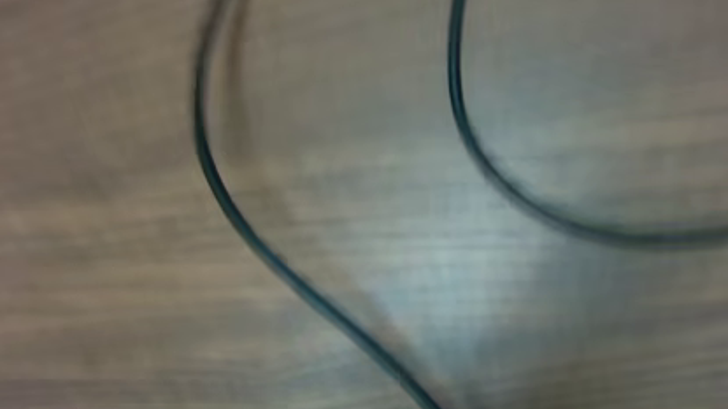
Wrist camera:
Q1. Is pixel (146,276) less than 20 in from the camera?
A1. Yes

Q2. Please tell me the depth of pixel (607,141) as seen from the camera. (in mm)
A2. About 200 mm

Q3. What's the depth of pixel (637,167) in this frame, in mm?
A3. About 196 mm

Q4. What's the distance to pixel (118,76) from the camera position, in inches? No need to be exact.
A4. About 10 in

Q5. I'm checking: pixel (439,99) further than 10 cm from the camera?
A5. Yes

